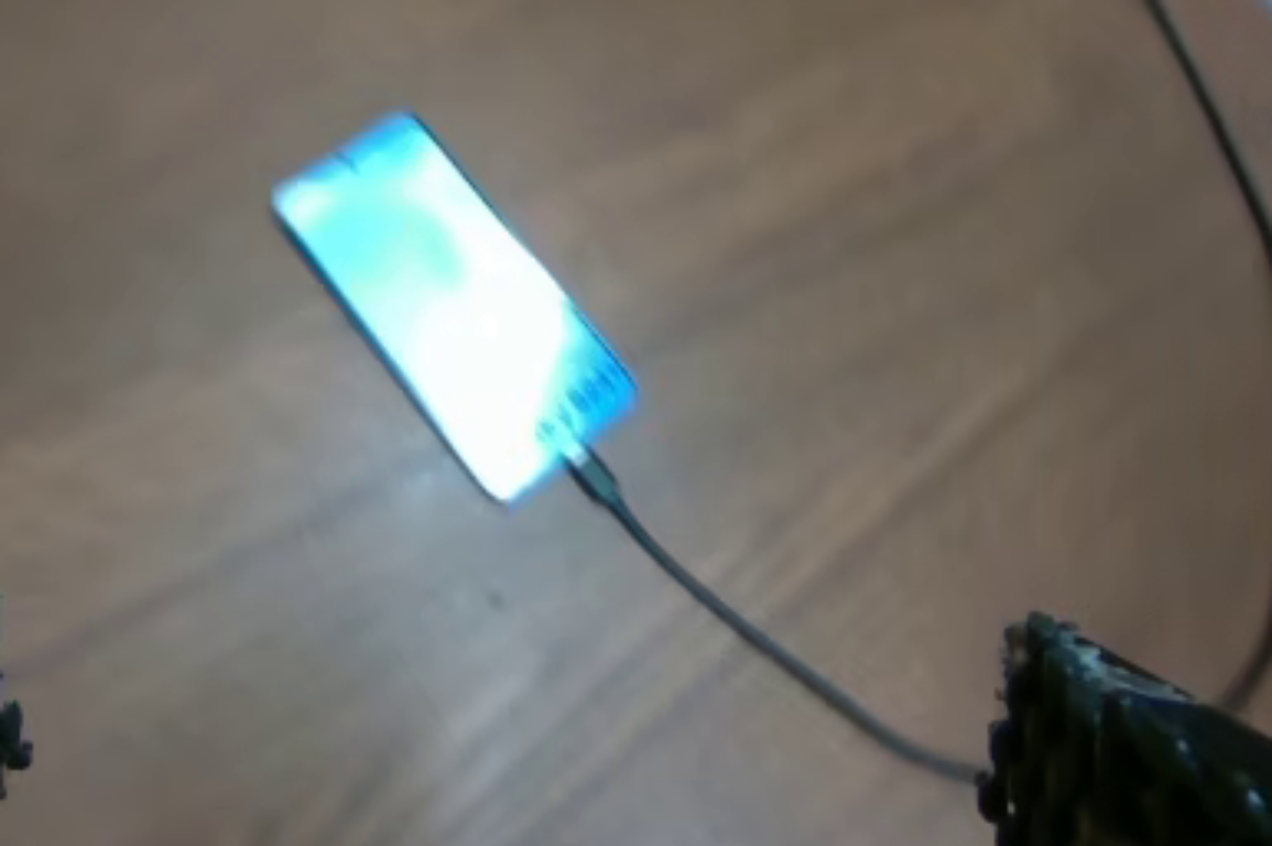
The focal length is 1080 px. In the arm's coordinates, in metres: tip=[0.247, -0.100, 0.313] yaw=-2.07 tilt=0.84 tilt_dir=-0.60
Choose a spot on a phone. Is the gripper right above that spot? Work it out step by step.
Phone: pixel (503, 365)
Going straight down, the gripper lands at: (404, 711)
Error right in the picture ≈ 0.034 m
Error up in the picture ≈ 0.132 m
Picture right, in the arm's axes = (cos(yaw), sin(yaw)) = (cos(-2.07), sin(-2.07)) = (-0.479, -0.878)
Picture up, in the arm's axes = (-sin(yaw), cos(yaw)) = (0.878, -0.479)
Move = error right × picture right + error up × picture up = 0.034 × (-0.479, -0.878) + 0.132 × (0.878, -0.479) = (0.100, -0.093) m
Goal = tip + move = (0.247, -0.100) + (0.100, -0.093) = (0.347, -0.193) m
Length of the move = √(0.100² + (-0.093)²) = 0.137 m
Lined up (within 0.02 m)? 0.137 ≥ 0.02, so no
